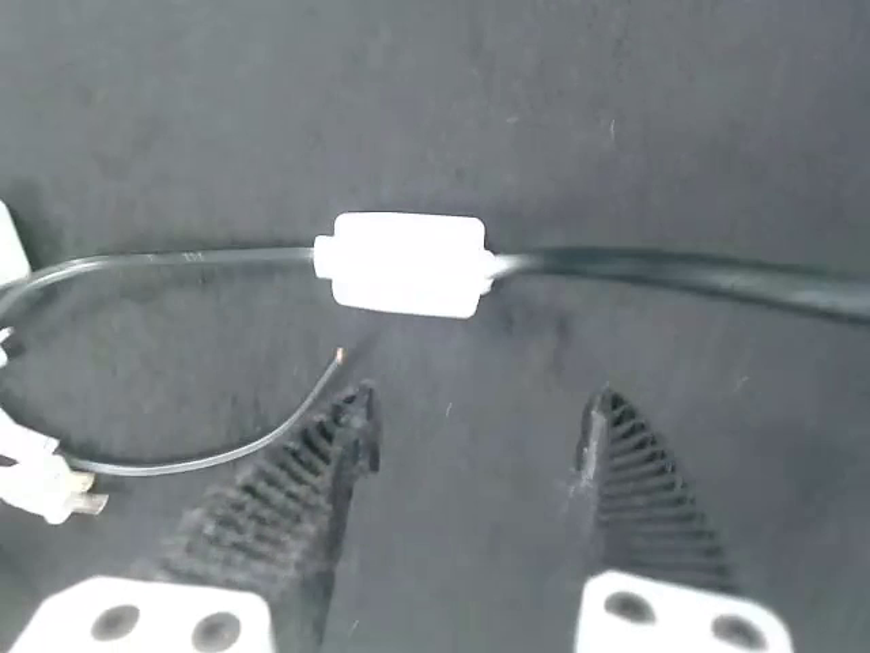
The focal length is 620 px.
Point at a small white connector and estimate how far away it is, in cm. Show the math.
Location: (412, 264)
Edges: (315, 258), (492, 269)
Apparent size = √((492 - 315)² + (269 - 258)²) = 177 px
Real size ≈ 6.0 cm
Depth = focal length × real size / apparent size = 620 × 6.0 / 177 = 21.0 cm
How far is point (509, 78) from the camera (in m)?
0.203
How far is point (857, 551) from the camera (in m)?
0.231
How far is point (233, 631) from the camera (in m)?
0.073
